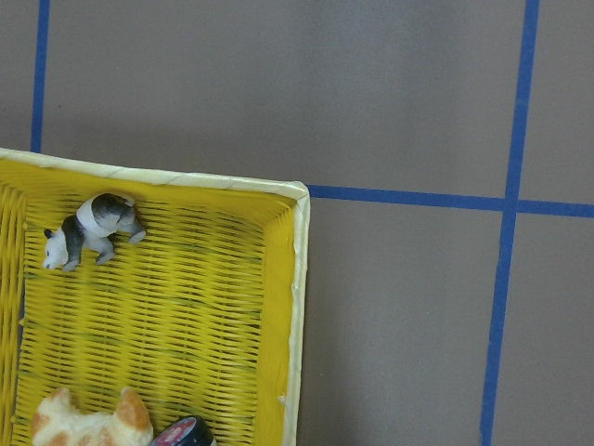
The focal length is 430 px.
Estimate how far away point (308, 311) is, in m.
0.35
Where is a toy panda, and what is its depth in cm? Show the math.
Pixel: (91, 229)
Endpoints: (43, 264), (134, 208)
Span in the image = sqrt((134 - 43)^2 + (264 - 208)^2) = 107 px
Actual span ≈ 8.6 cm
Distance from the camera = focal length * actual span / span in the image = 430 * 8.6 / 107 = 34.6 cm
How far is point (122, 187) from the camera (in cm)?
31.4
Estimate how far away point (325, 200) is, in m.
0.35
